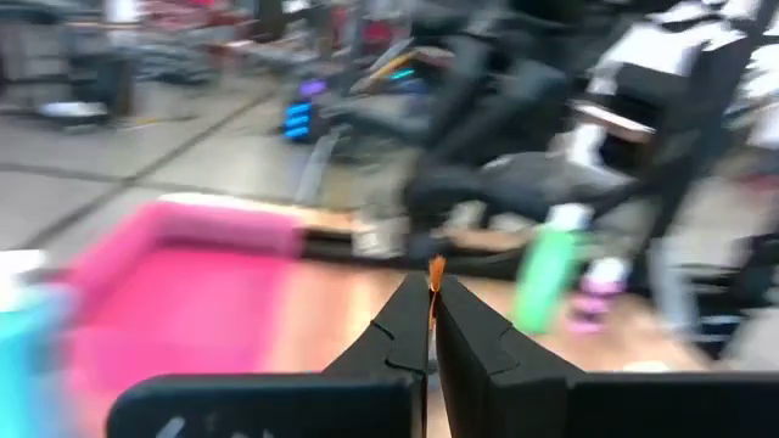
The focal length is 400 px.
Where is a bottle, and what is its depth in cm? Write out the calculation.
Location: (604, 279)
Endpoints: (579, 332), (616, 258)
Span in the image = √((616 − 579)² + (332 − 258)²) = 83 px
Actual span ≈ 10.8 cm
Depth = focal length × actual span / span in the image = 400 × 10.8 / 83 = 52.0 cm
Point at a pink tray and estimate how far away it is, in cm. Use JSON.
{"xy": [177, 281], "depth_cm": 45.9}
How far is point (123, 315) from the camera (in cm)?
39.4
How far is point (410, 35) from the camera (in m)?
0.296
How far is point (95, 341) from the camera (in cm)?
28.6
